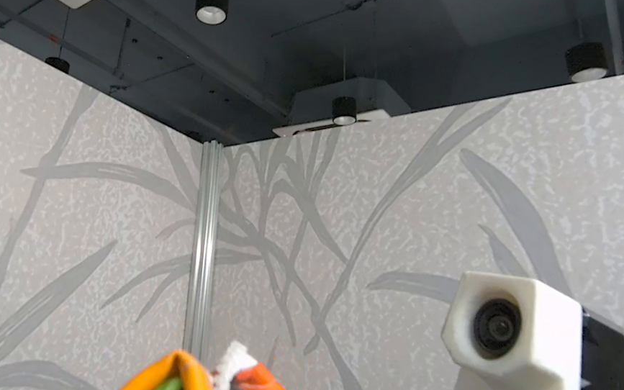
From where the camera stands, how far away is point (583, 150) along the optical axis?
71.2 cm

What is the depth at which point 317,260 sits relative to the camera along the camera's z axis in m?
0.858

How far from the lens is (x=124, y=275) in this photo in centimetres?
79.7

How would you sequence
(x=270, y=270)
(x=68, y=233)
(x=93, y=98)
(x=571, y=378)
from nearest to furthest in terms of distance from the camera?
(x=571, y=378) < (x=68, y=233) < (x=93, y=98) < (x=270, y=270)

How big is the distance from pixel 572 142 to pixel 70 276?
725mm

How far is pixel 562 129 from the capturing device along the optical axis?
2.390 feet

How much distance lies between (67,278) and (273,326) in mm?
357

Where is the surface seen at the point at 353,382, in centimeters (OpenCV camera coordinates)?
(5.0, 25.9, 78.7)

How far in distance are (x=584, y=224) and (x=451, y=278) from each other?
16.8cm

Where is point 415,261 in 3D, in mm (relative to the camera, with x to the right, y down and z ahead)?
(141, 88, 783)

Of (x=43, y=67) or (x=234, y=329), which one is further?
(x=234, y=329)

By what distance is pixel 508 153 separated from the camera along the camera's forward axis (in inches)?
29.67

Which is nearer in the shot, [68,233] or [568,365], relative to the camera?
[568,365]

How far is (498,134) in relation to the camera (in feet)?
2.507

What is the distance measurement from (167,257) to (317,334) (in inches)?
11.64

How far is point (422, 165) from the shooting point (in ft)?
2.648

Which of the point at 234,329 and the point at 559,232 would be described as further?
the point at 234,329

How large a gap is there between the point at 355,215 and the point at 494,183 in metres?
0.206

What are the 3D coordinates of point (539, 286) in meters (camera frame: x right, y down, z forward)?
(0.067, 0.025, 0.175)

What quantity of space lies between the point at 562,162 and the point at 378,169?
0.243 m

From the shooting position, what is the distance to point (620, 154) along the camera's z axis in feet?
2.277

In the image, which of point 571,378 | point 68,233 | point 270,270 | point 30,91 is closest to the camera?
point 571,378

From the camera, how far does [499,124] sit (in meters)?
0.765
